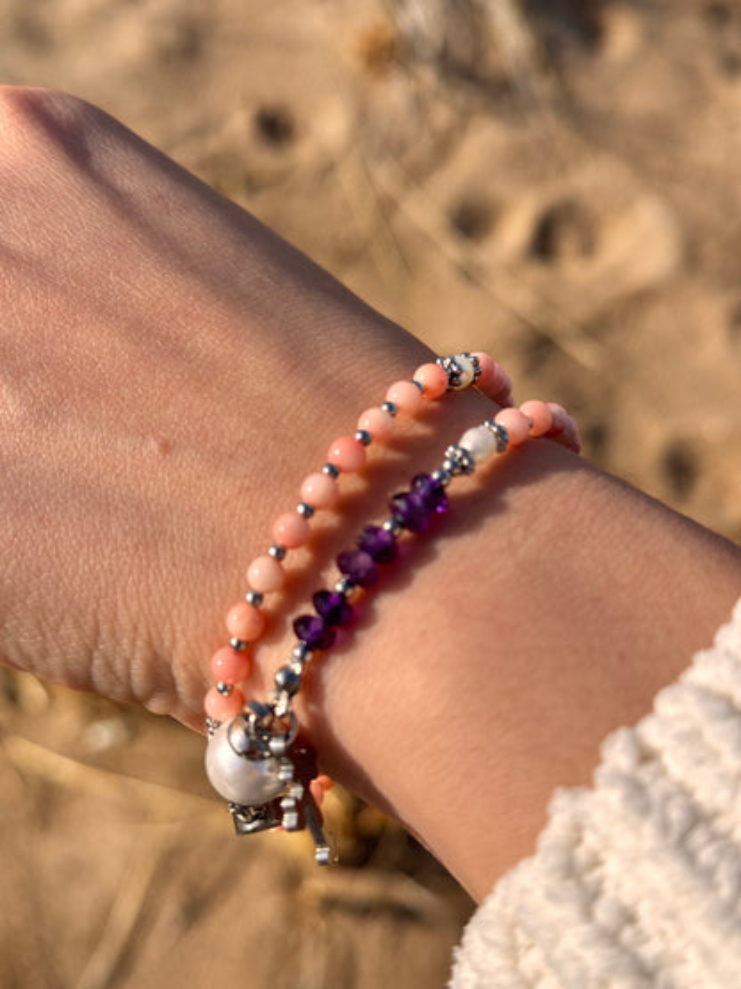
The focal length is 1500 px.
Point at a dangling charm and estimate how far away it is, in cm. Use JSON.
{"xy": [266, 777], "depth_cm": 17.5}
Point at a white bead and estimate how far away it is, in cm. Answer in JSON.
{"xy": [241, 772], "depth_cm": 17.4}
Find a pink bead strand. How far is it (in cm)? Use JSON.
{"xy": [325, 498], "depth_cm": 17.6}
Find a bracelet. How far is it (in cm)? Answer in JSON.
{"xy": [273, 724], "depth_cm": 17.4}
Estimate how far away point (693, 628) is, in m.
0.17
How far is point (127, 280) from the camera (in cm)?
19.8
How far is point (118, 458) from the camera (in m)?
0.19
